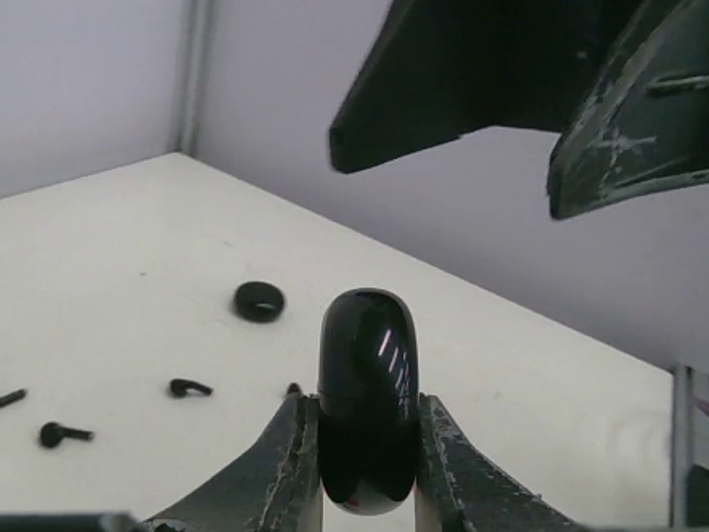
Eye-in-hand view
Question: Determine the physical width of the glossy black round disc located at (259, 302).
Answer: 46 millimetres

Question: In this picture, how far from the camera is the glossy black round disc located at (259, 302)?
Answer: 580 millimetres

